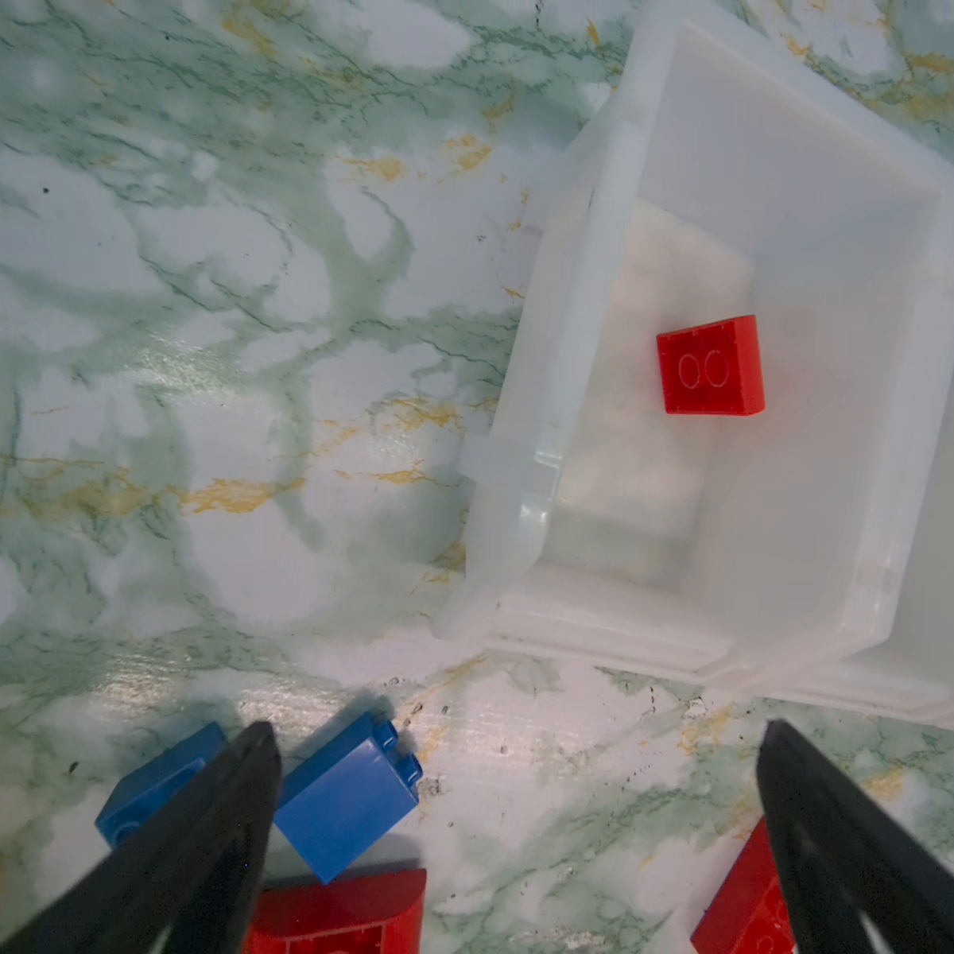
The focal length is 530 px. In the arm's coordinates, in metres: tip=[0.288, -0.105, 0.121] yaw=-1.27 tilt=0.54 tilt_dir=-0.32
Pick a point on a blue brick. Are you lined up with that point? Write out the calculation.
Blue brick: pixel (347, 793)
Spot straight below the gripper: (409, 578)
Error right in the image ≈ -0.024 m
Error up in the image ≈ -0.064 m
Image right, in the arm's axes = (cos(yaw), sin(yaw)) = (cos(-1.27), sin(-1.27)) = (0.296, -0.955)
Image up, in the arm's axes = (-sin(yaw), cos(yaw)) = (0.955, 0.296)
Move = error right * image right + error up * image up = -0.024 * (0.296, -0.955) + (-0.064) * (0.955, 0.296) = (-0.068, 0.004) m
New position = tip + move = (0.288, -0.105) + (-0.068, 0.004) = (0.220, -0.101) m
Length of the move = sqrt((-0.068)^2 + 0.004^2) = 0.068 m
Lined up (within 0.02 m)? 0.068 >= 0.02, so no
